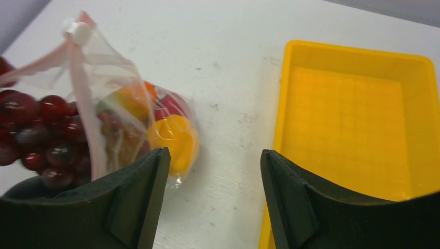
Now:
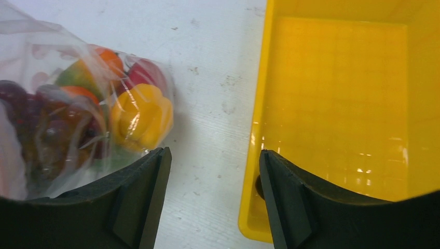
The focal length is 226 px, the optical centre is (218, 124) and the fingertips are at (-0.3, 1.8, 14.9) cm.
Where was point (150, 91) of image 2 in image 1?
[183, 122]
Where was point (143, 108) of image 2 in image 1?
[178, 137]
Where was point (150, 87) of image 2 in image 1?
[182, 118]
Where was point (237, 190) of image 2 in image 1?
[252, 222]
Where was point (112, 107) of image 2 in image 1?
[150, 133]
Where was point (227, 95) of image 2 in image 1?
[244, 131]
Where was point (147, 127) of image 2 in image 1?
[180, 154]
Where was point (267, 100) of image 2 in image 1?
[284, 137]
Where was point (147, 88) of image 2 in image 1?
[180, 119]
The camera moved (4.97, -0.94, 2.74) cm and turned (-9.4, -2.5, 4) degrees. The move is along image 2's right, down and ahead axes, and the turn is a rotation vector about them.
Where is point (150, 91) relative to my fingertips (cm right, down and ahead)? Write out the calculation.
Match in image 1: (183, 122)
Lens distortion: small
Without the rotation = (183, 122) rotated by (9.4, 2.5, -4) degrees = (191, 87)
Disparity in x = 191 - 150 = 41 px
Pixels from centre = 191 - 218 = -27 px
Depth = (focal length · move right - pixels from centre · move ahead) / disparity = (226 · 4.97 - (-27) · 2.74) / 41 = (1123.22 - (-73.98)) / 41 = 1197.2 / 41 = 29.2 cm
Right of the camera = (x - centre x) · depth / focal length = (150 - 218) · 29.2 / 226 = -8.8 cm
Down from the camera = (y - centre y) · depth / focal length = (91 - 124) · 29.2 / 226 = -4.3 cm
Offset = (right, down, depth) - fingertips = (-8.8, -4.3, 29.2) - (-0.3, 1.8, 14.9) = (-8.5, -6.1, 14.3) cm
Is that point where the fingertips would close? no
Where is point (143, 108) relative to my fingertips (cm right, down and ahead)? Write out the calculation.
Match in image 1: (178, 137)
Lens distortion: small
Without the rotation = (178, 137) rotated by (9.4, 2.5, -4) degrees = (188, 102)
Disparity in x = 188 - 143 = 45 px
Pixels from centre = 188 - 218 = -30 px
Depth = (focal length · move right - pixels from centre · move ahead) / disparity = (226 · 4.97 - (-30) · 2.74) / 45 = (1123.22 - (-82.2)) / 45 = 1205.42 / 45 = 26.8 cm
Right of the camera = (x - centre x) · depth / focal length = (143 - 218) · 26.8 / 226 = -8.9 cm
Down from the camera = (y - centre y) · depth / focal length = (108 - 124) · 26.8 / 226 = -1.9 cm
Offset = (right, down, depth) - fingertips = (-8.9, -1.9, 26.8) - (-0.3, 1.8, 14.9) = (-8.6, -3.7, 11.9) cm
Is that point where the fingertips would close? no
